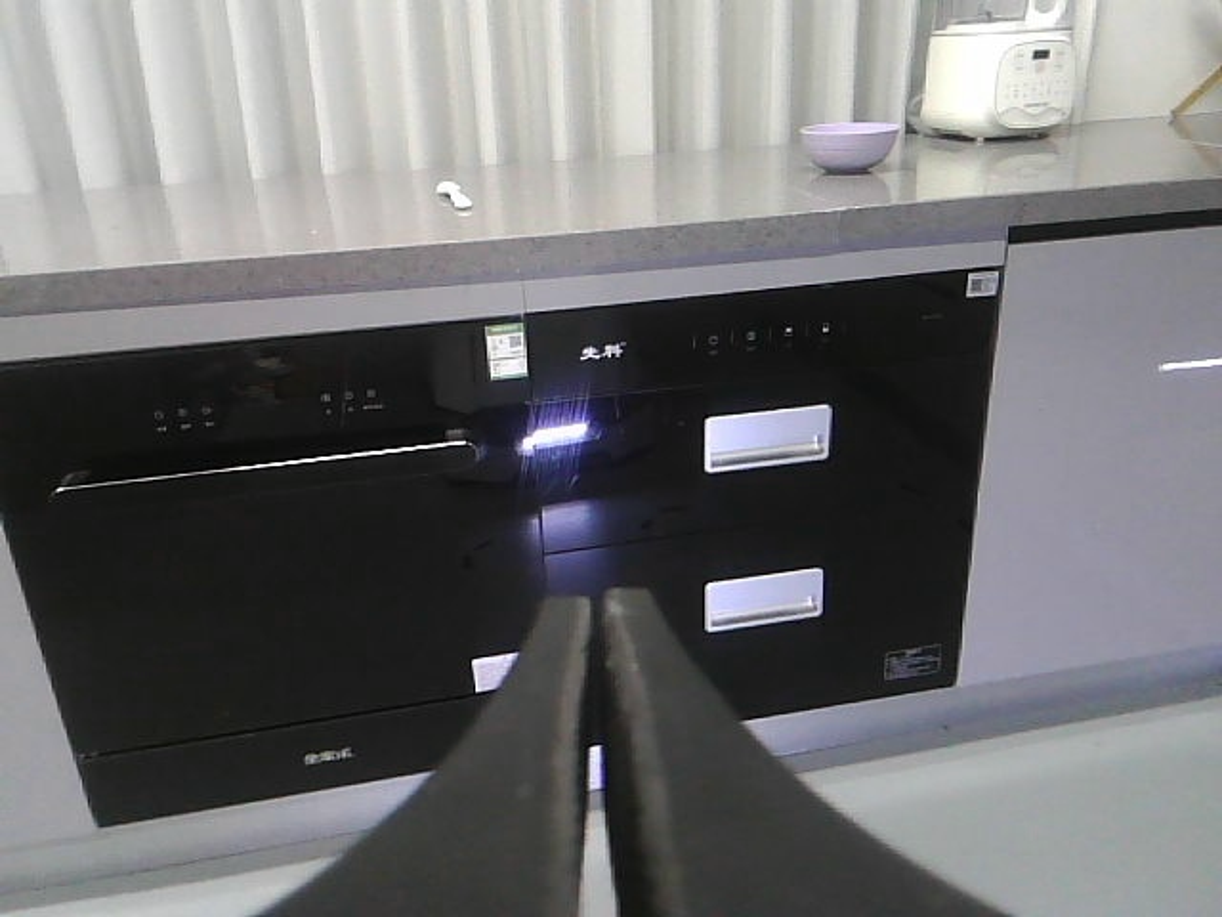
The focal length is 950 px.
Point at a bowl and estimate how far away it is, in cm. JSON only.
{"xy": [850, 144], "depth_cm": 125.6}
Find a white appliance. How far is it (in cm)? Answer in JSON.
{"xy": [999, 67], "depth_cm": 146.9}
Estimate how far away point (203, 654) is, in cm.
112.1
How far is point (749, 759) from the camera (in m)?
0.08
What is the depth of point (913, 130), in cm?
168.7
